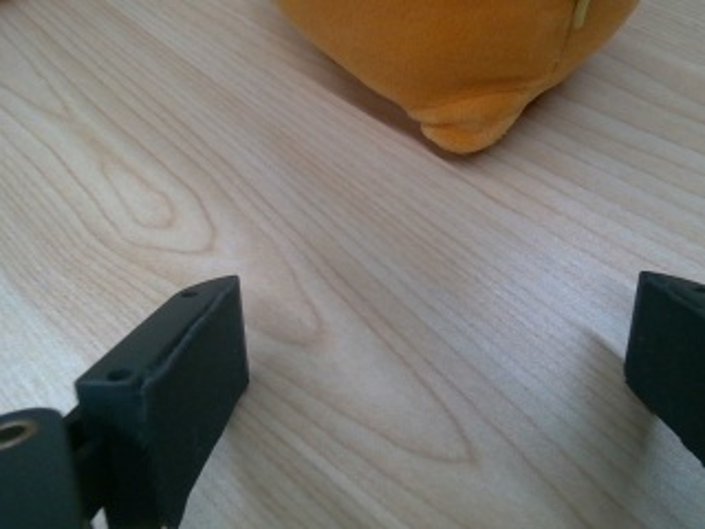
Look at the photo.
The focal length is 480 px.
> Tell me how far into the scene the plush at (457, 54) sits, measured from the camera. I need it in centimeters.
10cm.
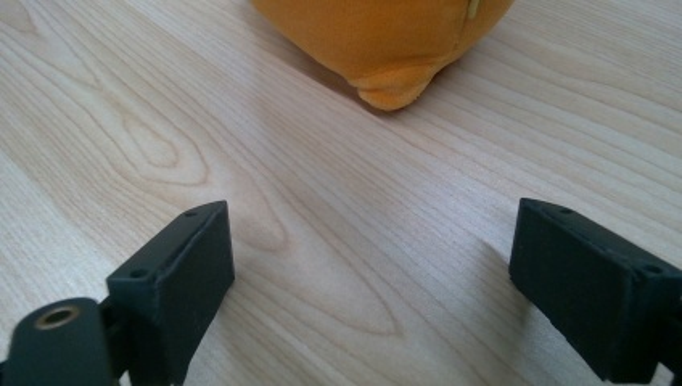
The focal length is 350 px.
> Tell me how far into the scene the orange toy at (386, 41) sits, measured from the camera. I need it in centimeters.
10cm.
